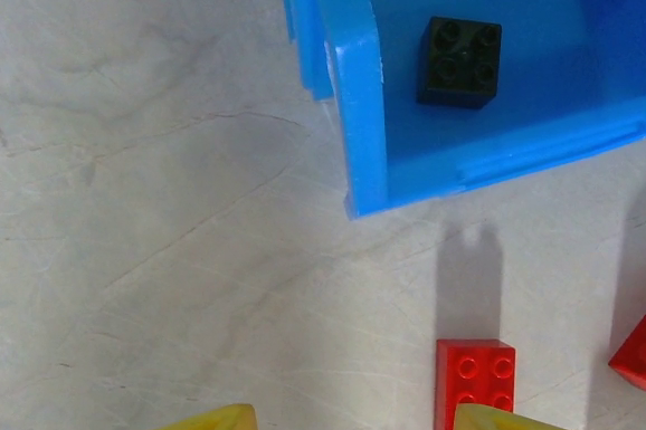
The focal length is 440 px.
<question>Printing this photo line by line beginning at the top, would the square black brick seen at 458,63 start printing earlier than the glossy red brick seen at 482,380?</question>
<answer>yes</answer>
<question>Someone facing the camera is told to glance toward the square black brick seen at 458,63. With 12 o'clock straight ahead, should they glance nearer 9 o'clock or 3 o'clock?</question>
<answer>9 o'clock</answer>
